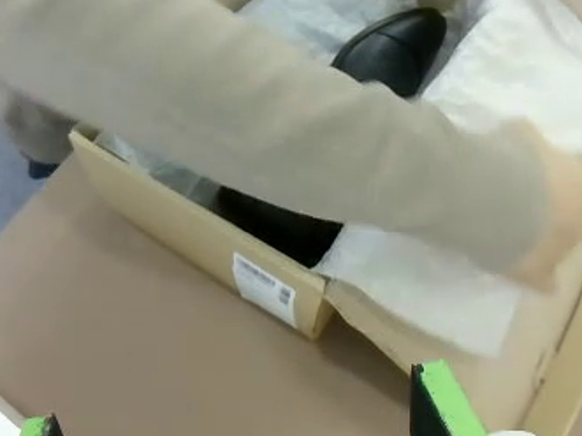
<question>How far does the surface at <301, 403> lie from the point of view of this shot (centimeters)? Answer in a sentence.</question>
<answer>The distance from the camera to the surface at <301, 403> is 47.5 cm.</answer>
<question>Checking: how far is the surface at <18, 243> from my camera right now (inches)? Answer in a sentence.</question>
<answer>The surface at <18, 243> has a depth from the camera of 20.6 in.</answer>
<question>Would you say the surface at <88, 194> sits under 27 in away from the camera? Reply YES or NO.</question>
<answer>YES</answer>
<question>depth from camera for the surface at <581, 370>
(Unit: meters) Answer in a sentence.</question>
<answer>In this image, the depth of the surface at <581, 370> is roughly 0.456 m.</answer>
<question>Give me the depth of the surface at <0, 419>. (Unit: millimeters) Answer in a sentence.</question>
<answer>The depth of the surface at <0, 419> is 322 mm.</answer>
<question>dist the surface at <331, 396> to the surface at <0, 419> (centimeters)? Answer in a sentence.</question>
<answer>The surface at <0, 419> lies at a distance from the surface at <331, 396> of about 24.9 cm.</answer>
